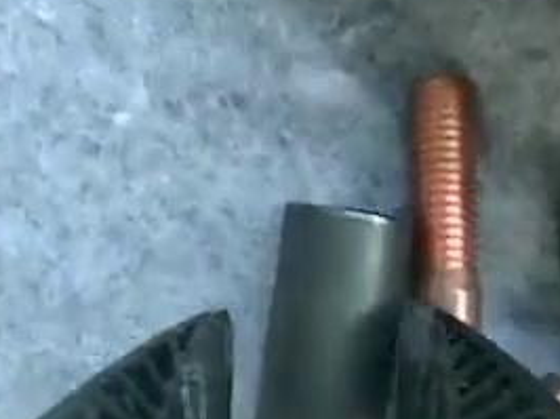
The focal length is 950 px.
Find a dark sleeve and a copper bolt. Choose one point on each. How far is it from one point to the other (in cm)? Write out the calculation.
Dark sleeve: pixel (318, 333), depth ≈ 12.8 cm
Copper bolt: pixel (443, 192), depth ≈ 13.4 cm
Difference in the image plane ≈ 2.6 cm
Depth difference = 13.4 − 12.8 = 0.6 cm
Distance = √(difference in the image plane² + depth difference²) = √(2.6² + 0.6²) = 2.7 cm
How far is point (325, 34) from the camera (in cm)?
14.3
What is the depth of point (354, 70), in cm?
14.3
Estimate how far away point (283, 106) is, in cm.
14.4
